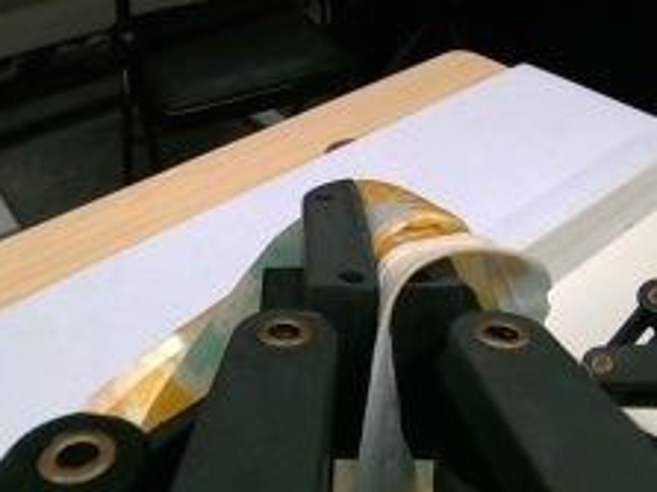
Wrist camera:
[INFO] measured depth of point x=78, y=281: 42.5 centimetres
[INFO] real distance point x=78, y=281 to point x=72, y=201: 126.6 centimetres
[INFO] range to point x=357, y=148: 55.0 centimetres
